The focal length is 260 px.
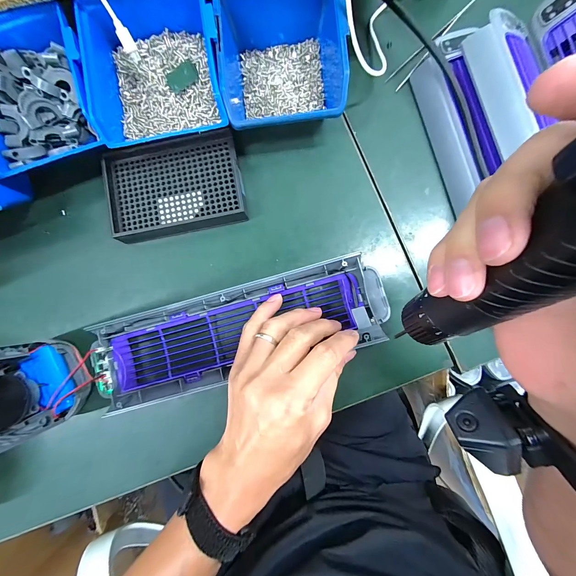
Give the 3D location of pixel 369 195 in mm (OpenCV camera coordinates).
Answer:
(86, -97, 276)

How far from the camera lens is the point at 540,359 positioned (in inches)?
4.82

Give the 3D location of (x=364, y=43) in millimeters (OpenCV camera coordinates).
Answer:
(86, -276, 299)

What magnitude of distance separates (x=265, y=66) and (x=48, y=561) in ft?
4.369

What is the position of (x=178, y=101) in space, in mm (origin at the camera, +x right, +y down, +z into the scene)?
(-115, -197, 278)

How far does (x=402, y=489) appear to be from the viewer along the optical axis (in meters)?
0.376

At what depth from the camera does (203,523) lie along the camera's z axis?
7.65 inches

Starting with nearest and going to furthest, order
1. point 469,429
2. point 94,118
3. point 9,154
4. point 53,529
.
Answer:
point 469,429 → point 94,118 → point 9,154 → point 53,529

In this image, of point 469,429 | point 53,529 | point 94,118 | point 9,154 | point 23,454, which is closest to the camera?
point 469,429

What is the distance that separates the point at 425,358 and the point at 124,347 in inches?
11.99

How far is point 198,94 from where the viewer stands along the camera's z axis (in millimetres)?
275

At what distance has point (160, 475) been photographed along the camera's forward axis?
27.2 cm

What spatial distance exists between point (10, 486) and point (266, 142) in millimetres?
469

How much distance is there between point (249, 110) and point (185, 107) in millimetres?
67

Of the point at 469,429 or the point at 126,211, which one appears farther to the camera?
the point at 126,211

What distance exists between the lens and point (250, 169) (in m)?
0.284

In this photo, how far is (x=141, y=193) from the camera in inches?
10.88

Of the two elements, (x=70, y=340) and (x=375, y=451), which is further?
(x=375, y=451)

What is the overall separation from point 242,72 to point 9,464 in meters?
0.500

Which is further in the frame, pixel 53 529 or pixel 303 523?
pixel 53 529

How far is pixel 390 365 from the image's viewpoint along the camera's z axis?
27.6 centimetres

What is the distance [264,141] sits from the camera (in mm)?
291

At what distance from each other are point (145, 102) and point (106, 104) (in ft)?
0.130
